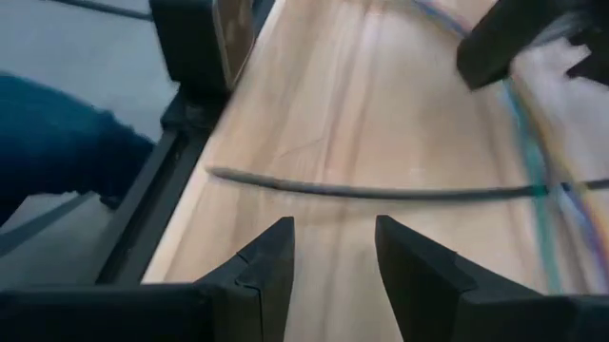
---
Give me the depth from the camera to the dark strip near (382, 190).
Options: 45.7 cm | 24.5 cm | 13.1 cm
13.1 cm
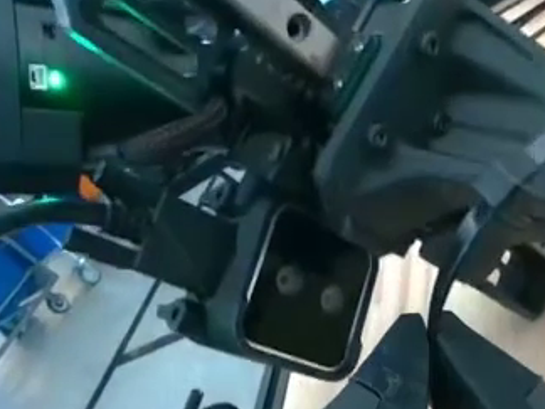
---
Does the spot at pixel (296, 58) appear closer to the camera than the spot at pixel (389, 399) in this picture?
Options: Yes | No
No
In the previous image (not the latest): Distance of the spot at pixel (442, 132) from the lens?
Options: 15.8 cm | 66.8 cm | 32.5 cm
15.8 cm
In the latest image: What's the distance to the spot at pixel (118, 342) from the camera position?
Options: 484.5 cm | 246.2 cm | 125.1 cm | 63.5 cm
246.2 cm
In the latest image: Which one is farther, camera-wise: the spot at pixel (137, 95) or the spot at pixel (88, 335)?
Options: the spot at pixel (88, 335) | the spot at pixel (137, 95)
the spot at pixel (88, 335)
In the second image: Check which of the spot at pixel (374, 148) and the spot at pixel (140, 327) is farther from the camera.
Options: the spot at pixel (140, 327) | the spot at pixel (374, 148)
the spot at pixel (140, 327)
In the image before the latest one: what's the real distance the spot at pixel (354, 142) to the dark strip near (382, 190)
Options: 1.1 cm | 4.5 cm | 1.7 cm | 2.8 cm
2.8 cm
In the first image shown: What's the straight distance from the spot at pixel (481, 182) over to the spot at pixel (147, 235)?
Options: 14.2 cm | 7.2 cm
14.2 cm
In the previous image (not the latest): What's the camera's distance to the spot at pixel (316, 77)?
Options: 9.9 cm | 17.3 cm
17.3 cm
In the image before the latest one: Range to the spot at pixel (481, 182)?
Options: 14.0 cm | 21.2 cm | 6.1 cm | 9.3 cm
14.0 cm
